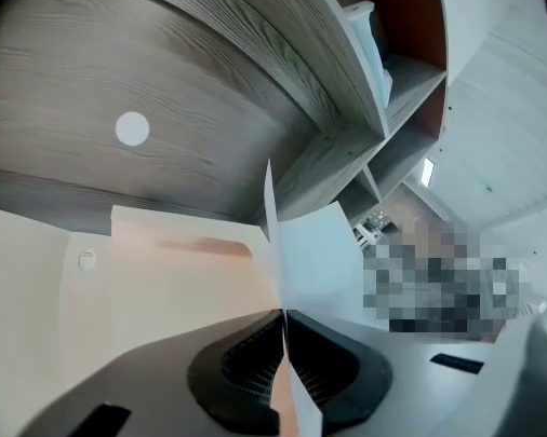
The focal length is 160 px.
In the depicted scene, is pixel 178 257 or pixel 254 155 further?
pixel 254 155

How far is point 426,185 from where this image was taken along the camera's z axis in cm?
289.9

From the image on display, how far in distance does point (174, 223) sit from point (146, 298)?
98 millimetres

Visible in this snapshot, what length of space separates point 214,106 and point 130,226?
0.201 m

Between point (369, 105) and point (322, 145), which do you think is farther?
point (322, 145)

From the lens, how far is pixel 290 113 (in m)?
0.273

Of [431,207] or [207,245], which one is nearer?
[207,245]

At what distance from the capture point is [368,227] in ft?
7.647

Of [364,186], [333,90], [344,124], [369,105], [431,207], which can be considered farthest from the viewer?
[431,207]

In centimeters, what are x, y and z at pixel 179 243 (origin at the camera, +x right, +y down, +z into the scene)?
(-14.0, 3.6, 22.6)

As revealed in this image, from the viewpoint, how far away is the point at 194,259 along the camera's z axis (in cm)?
22.8

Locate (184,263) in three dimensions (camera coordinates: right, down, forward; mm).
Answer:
(-129, 64, 215)

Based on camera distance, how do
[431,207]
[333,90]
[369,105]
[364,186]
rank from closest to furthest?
[369,105] → [333,90] → [364,186] → [431,207]

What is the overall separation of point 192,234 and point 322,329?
196 millimetres

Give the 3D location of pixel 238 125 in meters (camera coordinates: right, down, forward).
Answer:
(-0.059, -0.155, 0.253)

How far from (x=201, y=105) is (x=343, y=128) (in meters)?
0.256

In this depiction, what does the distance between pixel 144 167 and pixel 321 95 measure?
32.2cm

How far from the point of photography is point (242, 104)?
229 mm

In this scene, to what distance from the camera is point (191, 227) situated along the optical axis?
0.214 metres

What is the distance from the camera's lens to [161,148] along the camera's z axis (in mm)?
219

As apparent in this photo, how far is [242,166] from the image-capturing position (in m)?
0.315

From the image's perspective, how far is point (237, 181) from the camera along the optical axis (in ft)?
1.097

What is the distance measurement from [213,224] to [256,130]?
0.589 feet
